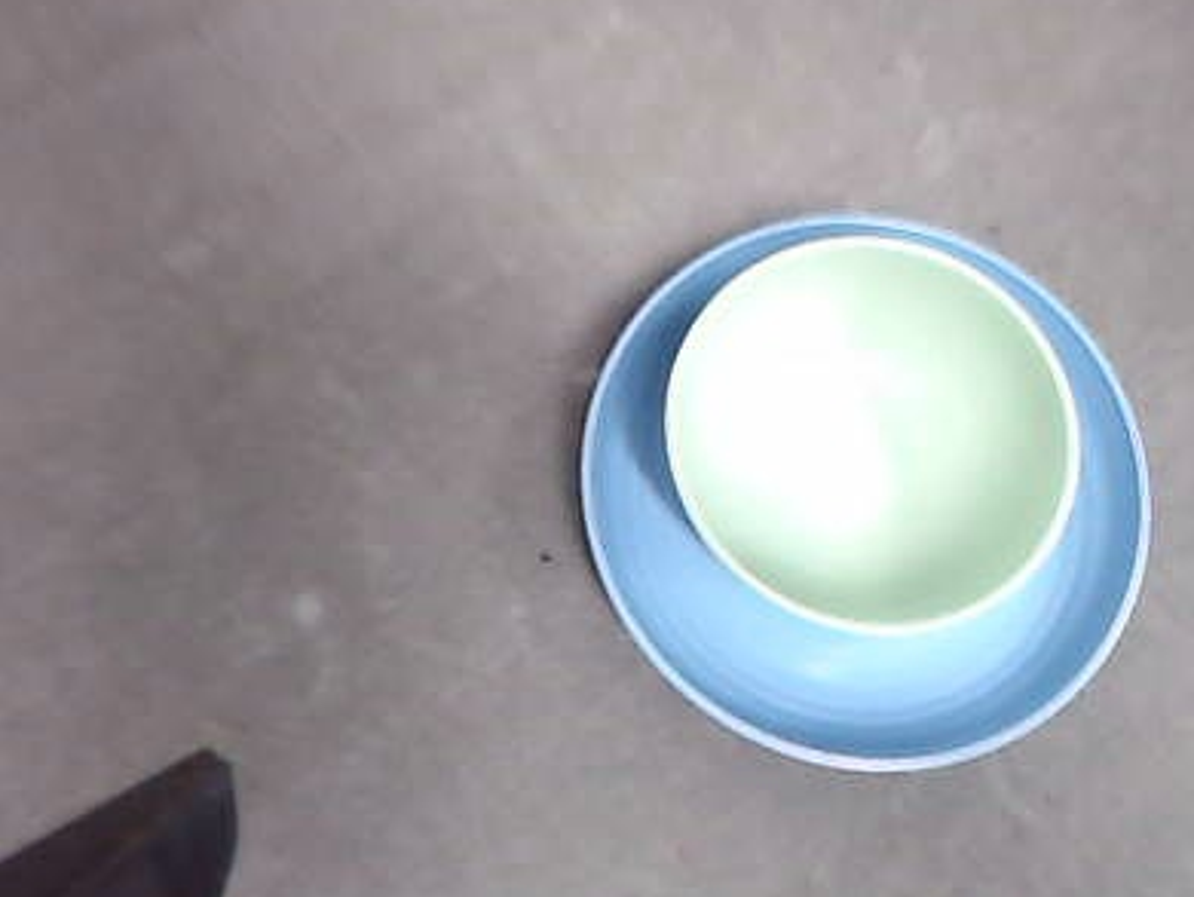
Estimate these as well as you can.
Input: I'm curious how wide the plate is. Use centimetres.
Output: roughly 19.9 cm
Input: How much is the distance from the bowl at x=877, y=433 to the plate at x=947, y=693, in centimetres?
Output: roughly 9.6 cm
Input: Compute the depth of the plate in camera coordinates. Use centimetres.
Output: roughly 47.4 cm
